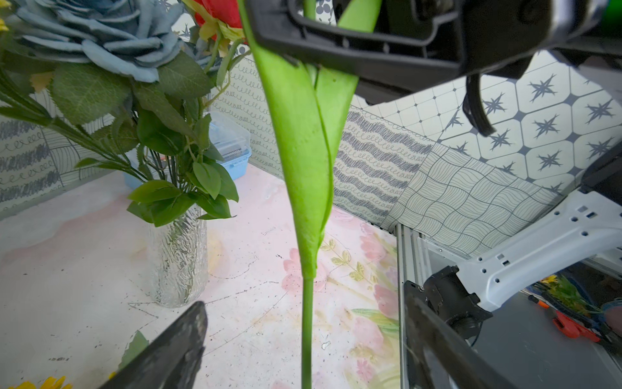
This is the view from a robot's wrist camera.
Q: Give the up/down error between the gripper's forward axis and the leaf at <89, 91>, measured in the wrist camera view.
A: 3.1 inches up
Q: What's the along-axis gap between the gripper tips and the leaf at <89, 91>?
A: 3.3 inches
Q: If you want to line up with the leaf at <89, 91>, is it a left or a right move?
A: Left
